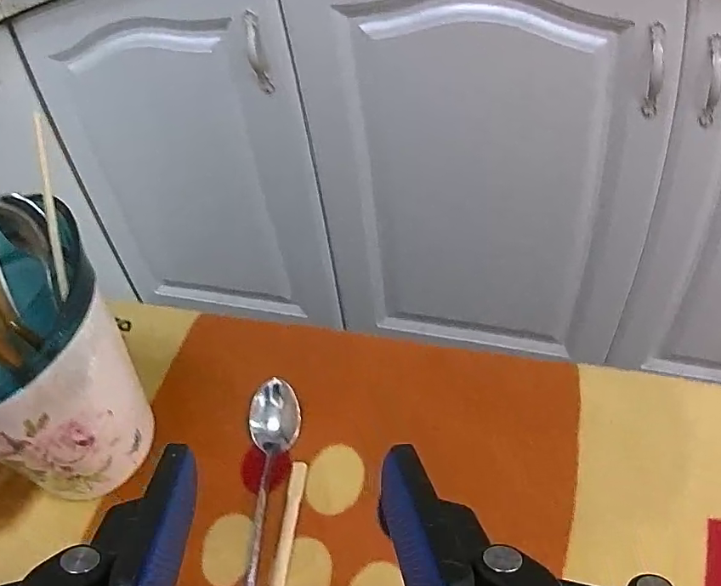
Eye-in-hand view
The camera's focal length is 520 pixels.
distance from camera to the surface at <405, 247> ... 0.743 meters
greater camera distance (the surface at <408, 318>, the surface at <495, 51>) ... The surface at <408, 318>
range to the surface at <59, 163> ... 0.769 meters
